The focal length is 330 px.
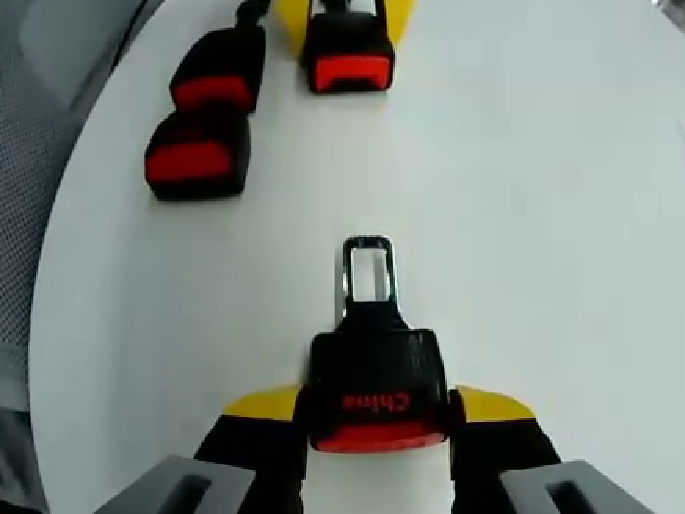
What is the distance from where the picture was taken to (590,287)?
0.15 m

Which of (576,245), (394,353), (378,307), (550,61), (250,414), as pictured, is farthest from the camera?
(550,61)

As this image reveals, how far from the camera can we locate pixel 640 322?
14.7cm

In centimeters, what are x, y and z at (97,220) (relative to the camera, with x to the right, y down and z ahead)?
(-15.0, -1.8, 16.2)

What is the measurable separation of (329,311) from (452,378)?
6.5 centimetres

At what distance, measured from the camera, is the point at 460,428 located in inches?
3.15

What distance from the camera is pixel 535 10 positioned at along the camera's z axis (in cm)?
26.3

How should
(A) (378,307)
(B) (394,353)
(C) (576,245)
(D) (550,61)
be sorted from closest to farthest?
(B) (394,353) → (A) (378,307) → (C) (576,245) → (D) (550,61)

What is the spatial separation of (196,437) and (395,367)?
99 millimetres

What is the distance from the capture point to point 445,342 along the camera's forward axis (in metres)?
0.15

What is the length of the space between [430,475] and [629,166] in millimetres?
263

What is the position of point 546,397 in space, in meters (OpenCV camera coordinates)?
(0.101, 0.074, 0.136)

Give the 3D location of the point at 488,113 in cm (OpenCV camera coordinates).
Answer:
(9.7, -9.5, 19.3)

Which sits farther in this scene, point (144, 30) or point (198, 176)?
point (144, 30)

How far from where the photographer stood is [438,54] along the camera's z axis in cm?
21.4

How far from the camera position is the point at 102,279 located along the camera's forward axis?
151mm

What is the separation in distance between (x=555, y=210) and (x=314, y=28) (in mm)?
190

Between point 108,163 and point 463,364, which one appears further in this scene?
point 108,163

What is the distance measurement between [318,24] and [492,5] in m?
0.23

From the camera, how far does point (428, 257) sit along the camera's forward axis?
159 millimetres

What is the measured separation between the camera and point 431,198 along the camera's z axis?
170mm

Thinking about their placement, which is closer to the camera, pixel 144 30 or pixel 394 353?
pixel 394 353

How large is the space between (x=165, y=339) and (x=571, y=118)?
307mm
